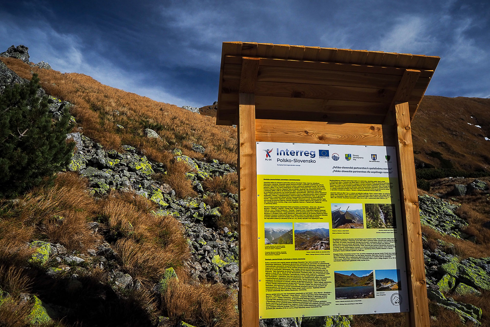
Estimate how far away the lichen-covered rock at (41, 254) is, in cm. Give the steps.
Opposite edges: (41, 240), (41, 264)
Real size ≈ 29.6 cm
Size in pixels = 264 − 240 = 24 px
Focal length ≈ 260 px
Depth = focal length × real size ÷ size in pixels = 260 × 29.6 ÷ 24 = 320.7 cm
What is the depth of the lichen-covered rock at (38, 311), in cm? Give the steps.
Opposite edges: (34, 296), (49, 321)
Real size ≈ 28.2 cm
Size in pixels = √((49 − 34)² + (321 − 296)²) = 29 px
Depth = focal length × real size ÷ size in pixels = 260 × 28.2 ÷ 29 = 252.8 cm
